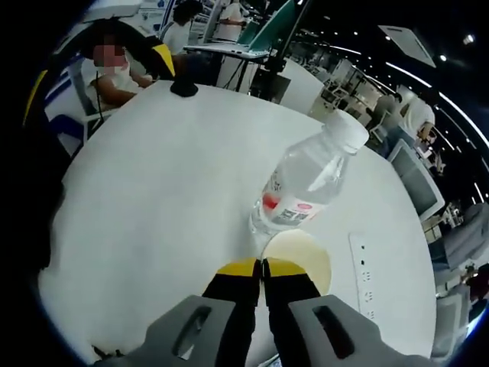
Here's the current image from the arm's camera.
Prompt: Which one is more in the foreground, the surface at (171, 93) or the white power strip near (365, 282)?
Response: Should be the white power strip near (365, 282).

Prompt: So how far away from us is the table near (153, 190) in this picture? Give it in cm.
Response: 20.2cm from the camera.

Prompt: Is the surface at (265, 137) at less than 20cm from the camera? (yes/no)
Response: no

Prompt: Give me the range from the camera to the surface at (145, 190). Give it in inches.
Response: About 7.8in.

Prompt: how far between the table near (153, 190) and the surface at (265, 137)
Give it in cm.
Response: Around 26.8cm.

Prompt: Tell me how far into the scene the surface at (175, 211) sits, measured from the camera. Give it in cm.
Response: The surface at (175, 211) sits about 19.9cm away.

